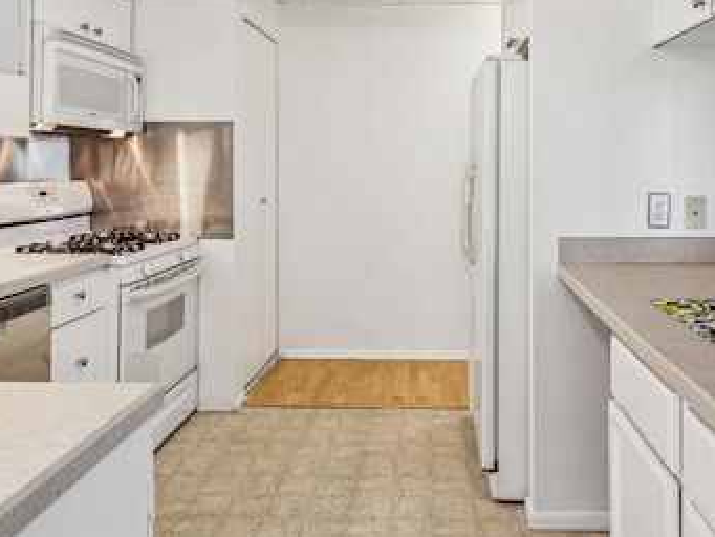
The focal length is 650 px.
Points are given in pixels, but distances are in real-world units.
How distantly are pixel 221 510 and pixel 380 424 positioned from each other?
40.4 inches

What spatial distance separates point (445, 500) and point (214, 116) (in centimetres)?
222

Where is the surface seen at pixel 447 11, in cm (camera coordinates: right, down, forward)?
(61, -174, 424)

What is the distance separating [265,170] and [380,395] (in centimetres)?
154

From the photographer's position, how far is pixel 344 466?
117 inches

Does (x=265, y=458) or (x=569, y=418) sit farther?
(x=265, y=458)

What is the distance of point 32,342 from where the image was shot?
240cm

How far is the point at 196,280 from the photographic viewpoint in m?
3.58

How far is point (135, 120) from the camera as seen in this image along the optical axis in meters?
3.45

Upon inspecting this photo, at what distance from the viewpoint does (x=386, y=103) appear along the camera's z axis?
439 centimetres

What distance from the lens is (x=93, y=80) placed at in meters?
3.04

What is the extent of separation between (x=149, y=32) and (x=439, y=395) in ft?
8.47

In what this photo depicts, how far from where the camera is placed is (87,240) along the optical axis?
3187 mm

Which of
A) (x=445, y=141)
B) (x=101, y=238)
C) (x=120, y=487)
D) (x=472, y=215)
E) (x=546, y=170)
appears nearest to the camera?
(x=120, y=487)

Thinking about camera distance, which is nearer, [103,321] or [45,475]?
[45,475]

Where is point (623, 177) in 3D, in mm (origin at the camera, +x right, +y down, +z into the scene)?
(982, -337, 2307)

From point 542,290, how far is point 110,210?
243 cm

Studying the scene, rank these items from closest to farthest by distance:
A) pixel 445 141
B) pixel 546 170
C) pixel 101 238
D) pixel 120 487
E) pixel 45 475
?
1. pixel 45 475
2. pixel 120 487
3. pixel 546 170
4. pixel 101 238
5. pixel 445 141

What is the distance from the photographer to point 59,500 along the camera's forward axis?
0.90 meters

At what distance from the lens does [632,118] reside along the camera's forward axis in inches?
89.8

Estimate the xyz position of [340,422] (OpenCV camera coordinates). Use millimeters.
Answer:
(-73, 778, 3472)

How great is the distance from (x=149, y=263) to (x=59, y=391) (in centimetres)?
202

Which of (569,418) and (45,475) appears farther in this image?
(569,418)
